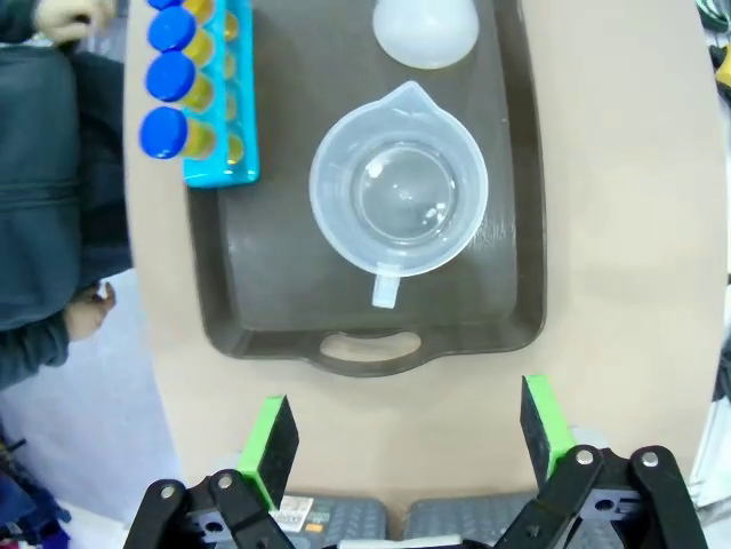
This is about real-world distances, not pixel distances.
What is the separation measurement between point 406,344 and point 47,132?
415mm

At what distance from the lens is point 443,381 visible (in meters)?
0.356

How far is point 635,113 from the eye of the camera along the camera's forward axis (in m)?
0.292

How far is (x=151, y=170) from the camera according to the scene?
0.352m

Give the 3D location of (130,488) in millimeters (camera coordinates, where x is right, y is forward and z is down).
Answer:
(-1132, 1581, 993)

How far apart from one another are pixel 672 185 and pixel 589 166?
90 mm

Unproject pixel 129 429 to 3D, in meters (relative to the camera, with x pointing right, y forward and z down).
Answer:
(-1.025, 1.506, 0.639)

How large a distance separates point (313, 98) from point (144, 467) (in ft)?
5.994

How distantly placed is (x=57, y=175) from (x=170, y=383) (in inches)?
9.97

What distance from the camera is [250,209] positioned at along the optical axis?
34.4 cm

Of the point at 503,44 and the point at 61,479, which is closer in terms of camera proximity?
the point at 503,44

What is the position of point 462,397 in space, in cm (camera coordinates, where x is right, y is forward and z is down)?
(8.5, 35.6, 10.4)

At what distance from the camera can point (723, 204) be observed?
0.962ft

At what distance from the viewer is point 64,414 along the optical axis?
61.49 inches

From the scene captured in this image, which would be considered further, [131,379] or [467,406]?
[131,379]

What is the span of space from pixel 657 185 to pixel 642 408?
0.710 feet

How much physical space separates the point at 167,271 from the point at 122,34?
1461 mm

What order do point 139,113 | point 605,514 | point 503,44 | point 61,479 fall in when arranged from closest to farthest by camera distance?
point 605,514, point 503,44, point 139,113, point 61,479

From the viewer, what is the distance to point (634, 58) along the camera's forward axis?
282 mm

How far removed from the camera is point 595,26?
281mm

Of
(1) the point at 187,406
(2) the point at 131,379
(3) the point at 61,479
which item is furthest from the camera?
(3) the point at 61,479

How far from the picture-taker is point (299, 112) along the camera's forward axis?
324 mm

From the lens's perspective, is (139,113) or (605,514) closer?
(605,514)
